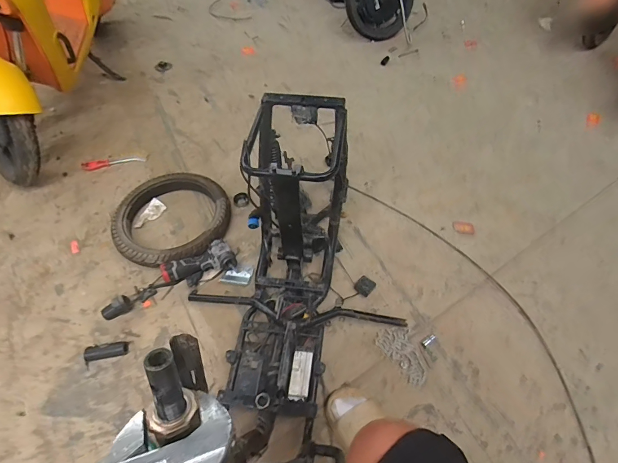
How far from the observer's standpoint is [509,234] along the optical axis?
1147 mm

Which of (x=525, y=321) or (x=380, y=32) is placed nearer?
(x=525, y=321)

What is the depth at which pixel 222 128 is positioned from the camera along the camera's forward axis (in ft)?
4.738

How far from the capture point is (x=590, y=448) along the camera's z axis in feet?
2.611

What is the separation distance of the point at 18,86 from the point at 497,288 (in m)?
1.564

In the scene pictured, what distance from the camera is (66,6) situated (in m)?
1.476

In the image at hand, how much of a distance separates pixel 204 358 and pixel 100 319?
34.2 centimetres

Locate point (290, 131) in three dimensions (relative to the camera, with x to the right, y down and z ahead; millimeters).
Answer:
(-70, -393, 1395)

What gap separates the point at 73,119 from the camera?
154.3 centimetres

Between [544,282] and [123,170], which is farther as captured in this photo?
[123,170]

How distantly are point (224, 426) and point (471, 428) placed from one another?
2.425ft

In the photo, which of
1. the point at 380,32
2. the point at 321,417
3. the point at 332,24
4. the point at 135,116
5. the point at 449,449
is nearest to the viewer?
the point at 449,449

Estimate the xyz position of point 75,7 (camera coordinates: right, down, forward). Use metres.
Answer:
(-0.980, -0.941, 1.515)

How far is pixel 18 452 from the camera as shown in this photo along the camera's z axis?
2.689 ft

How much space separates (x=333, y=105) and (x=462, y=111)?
3.052ft

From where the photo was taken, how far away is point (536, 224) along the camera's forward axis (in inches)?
46.07

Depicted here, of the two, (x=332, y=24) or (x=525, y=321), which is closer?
(x=525, y=321)

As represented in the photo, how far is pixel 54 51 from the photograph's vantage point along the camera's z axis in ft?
4.036

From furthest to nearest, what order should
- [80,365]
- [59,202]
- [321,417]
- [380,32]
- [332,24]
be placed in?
[332,24]
[380,32]
[59,202]
[80,365]
[321,417]

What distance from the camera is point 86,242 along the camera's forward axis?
115.6cm

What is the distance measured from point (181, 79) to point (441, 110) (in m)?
1.221

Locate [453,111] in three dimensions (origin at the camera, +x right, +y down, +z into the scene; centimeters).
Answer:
(63.7, -52.8, 154.1)

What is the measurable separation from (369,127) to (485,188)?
0.497 metres
